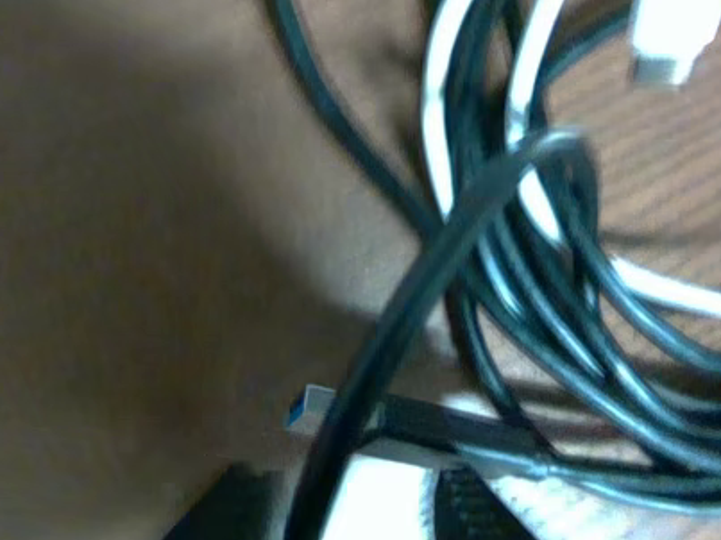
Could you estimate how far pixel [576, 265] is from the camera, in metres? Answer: Looks like 0.105 m.
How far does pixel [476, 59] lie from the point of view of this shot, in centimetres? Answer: Maybe 10.0 cm.
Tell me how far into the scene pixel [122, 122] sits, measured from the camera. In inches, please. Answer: Maybe 3.9 in.
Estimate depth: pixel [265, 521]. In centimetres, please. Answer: It's 10.7 cm away.
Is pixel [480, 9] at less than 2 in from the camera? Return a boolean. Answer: false
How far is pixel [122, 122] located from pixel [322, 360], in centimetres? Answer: The distance is about 5.5 cm.
